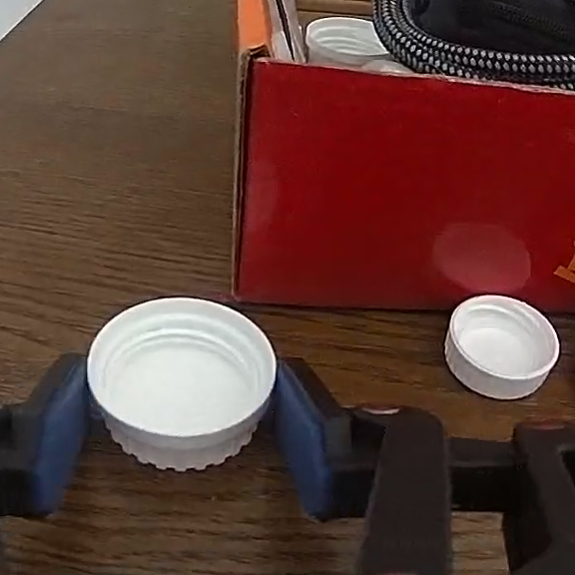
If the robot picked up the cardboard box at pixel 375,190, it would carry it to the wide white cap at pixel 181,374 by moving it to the left in the frame.
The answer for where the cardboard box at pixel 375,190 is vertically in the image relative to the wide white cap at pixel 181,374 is up.
